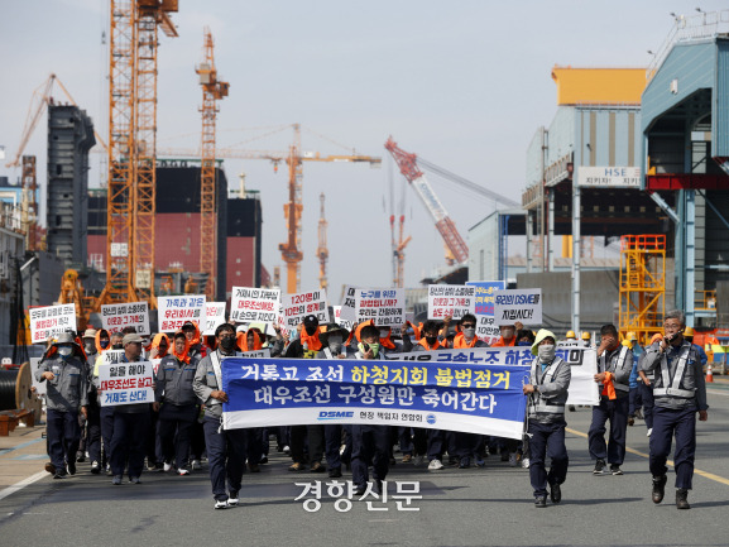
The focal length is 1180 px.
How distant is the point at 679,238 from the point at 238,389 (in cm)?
5794

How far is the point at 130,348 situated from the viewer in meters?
14.7

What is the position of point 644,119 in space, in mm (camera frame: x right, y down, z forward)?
(15714, -8636, 66389)

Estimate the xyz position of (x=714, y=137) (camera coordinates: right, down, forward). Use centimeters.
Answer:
(1677, -654, 5680)

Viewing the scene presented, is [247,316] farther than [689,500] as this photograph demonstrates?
Yes

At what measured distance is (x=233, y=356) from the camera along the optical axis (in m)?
12.4

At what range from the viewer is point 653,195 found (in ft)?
224

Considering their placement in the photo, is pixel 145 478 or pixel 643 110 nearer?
pixel 145 478

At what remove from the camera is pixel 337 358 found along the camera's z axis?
13444 mm

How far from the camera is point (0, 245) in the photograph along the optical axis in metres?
73.8

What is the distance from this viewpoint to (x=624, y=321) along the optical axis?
68573 mm

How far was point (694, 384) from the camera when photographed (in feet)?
38.6

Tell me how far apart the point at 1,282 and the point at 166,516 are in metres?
64.5

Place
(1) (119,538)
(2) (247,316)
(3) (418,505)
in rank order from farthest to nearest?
1. (2) (247,316)
2. (3) (418,505)
3. (1) (119,538)

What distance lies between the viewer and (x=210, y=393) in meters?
12.1

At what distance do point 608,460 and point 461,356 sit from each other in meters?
2.25

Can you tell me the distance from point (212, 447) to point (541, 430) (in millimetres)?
3297

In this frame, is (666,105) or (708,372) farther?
(666,105)

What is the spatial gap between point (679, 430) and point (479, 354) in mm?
4042

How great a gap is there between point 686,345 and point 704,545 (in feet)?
10.1

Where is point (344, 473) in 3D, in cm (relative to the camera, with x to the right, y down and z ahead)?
(-26, 255, 1510)

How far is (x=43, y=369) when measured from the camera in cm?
1494

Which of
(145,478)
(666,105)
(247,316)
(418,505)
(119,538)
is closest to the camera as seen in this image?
(119,538)
